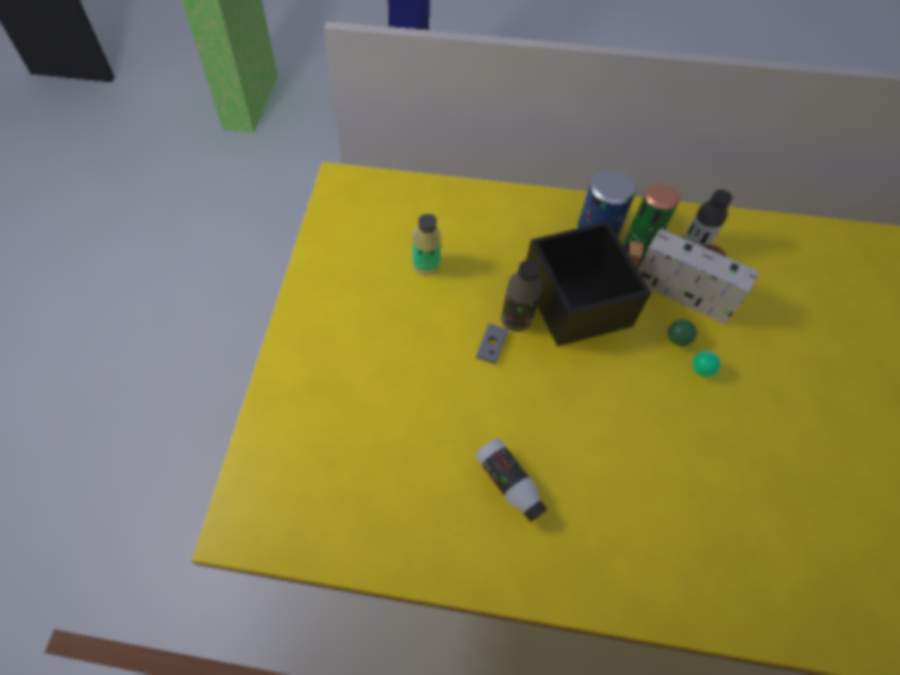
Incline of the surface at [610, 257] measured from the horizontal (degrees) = 90 degrees
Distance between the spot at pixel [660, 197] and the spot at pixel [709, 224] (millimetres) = 110 mm
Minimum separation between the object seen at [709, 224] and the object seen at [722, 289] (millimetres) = 64 mm
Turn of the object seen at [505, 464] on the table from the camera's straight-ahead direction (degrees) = 39 degrees
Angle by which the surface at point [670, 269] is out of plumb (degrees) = 1 degree
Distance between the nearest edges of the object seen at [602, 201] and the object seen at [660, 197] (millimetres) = 13 mm
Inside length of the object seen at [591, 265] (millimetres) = 133 mm
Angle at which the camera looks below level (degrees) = 58 degrees
